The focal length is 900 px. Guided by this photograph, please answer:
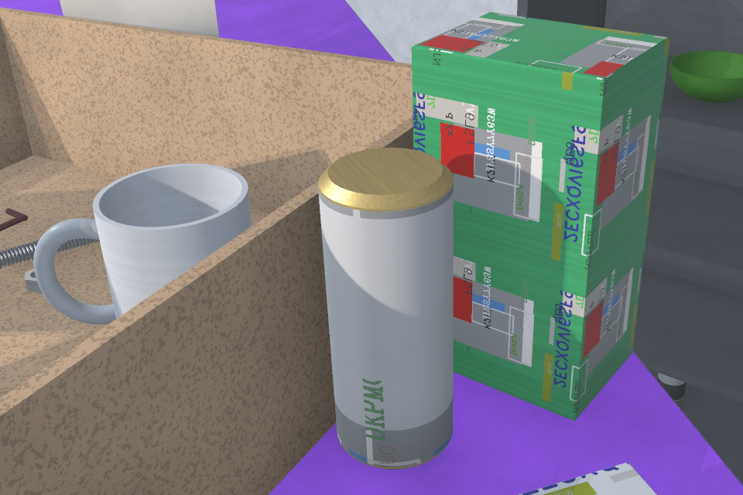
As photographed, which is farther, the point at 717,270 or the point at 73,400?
the point at 717,270

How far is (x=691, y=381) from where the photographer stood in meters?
1.46

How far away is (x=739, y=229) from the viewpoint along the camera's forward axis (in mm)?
1436

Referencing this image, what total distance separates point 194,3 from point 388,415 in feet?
1.35

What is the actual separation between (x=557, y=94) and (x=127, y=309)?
0.23 meters

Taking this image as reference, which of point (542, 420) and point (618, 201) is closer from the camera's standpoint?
point (618, 201)

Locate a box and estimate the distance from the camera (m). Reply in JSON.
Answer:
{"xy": [543, 195], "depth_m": 0.378}

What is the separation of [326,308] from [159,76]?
0.29 m

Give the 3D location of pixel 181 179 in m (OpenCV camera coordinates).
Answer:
(-0.101, -0.036, 0.478)

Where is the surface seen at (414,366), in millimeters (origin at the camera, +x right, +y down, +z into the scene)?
(17, 48, 367)

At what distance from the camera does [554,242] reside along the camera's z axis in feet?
1.26

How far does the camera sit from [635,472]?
0.35 meters

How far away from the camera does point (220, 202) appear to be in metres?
0.48

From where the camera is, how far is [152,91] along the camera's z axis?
62.3 centimetres

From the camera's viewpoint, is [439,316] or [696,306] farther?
[696,306]

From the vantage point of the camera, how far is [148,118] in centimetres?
63.7

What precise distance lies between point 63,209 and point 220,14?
0.54 m

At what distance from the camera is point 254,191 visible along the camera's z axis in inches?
24.19
